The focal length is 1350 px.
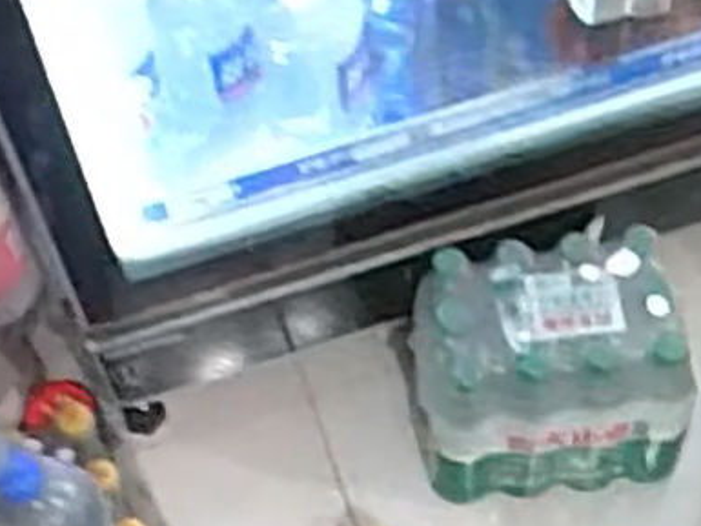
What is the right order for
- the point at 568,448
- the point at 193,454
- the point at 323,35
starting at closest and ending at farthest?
the point at 323,35, the point at 568,448, the point at 193,454

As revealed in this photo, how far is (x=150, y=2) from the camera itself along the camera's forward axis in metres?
1.15

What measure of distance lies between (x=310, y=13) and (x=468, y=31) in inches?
5.67

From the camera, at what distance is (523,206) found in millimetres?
1275

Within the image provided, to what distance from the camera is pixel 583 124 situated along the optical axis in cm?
127.4

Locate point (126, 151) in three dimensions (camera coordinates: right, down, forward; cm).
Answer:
(-19.9, -9.9, 120.1)

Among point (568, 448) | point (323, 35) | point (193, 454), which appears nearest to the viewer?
point (323, 35)

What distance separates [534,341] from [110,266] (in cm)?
37.9

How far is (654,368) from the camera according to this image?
121.7 cm

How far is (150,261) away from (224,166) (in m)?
0.11

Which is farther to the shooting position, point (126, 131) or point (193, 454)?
point (193, 454)

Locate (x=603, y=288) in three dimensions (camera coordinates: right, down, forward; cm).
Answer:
(23.1, 2.3, 122.9)

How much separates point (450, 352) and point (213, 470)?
315 millimetres

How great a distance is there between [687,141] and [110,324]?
0.58 m

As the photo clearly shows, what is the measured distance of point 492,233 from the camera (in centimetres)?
128.5

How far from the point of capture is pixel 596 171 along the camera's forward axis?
4.251ft

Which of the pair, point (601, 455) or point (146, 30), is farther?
point (601, 455)

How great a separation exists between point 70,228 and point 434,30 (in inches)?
14.22

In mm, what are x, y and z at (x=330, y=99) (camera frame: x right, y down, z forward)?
(-18, -146, 1199)

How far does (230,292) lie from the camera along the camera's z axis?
124.4 centimetres

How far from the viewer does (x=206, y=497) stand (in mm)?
1382

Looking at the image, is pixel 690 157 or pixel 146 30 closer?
pixel 146 30

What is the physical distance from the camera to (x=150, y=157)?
1.21m
